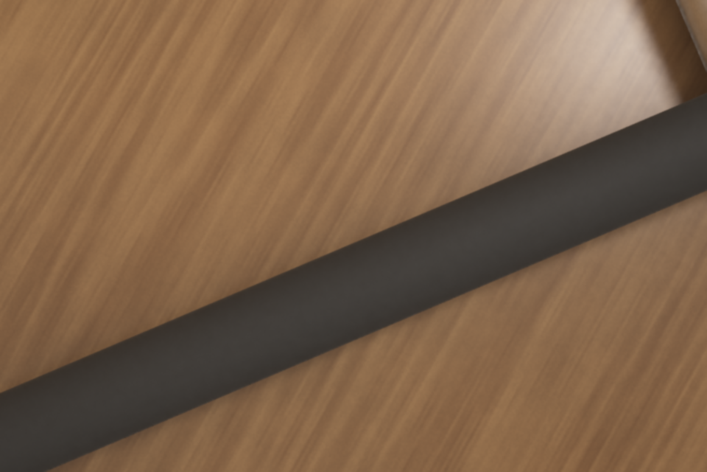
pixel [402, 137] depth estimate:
23 cm.
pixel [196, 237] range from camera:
22 cm.
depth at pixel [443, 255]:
20 cm.
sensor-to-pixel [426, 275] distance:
20 cm.
